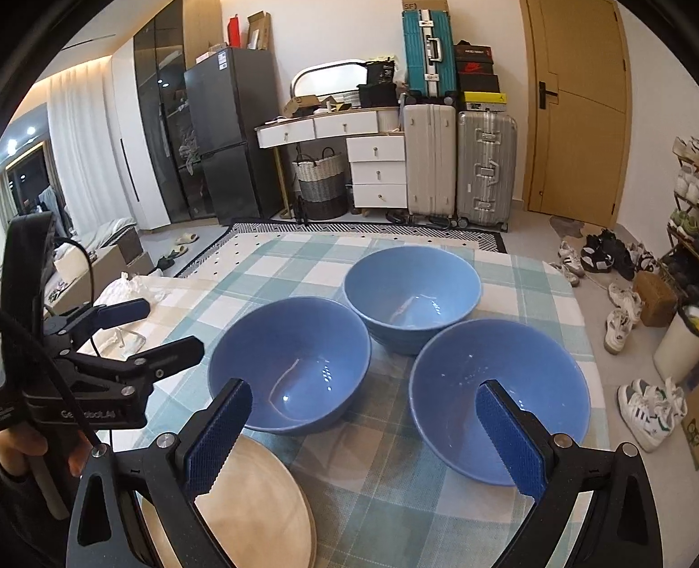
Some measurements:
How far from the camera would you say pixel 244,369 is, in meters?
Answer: That's 0.273 m.
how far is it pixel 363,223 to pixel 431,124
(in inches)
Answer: The distance is about 29.4 in.
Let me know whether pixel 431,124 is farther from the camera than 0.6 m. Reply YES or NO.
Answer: YES
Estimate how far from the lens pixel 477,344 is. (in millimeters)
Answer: I'd estimate 237 mm.
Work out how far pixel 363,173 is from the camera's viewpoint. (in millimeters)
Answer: Pixel 363,173 sits about 1571 mm away.
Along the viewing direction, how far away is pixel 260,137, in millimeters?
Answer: The camera is 1583 mm from pixel 260,137.
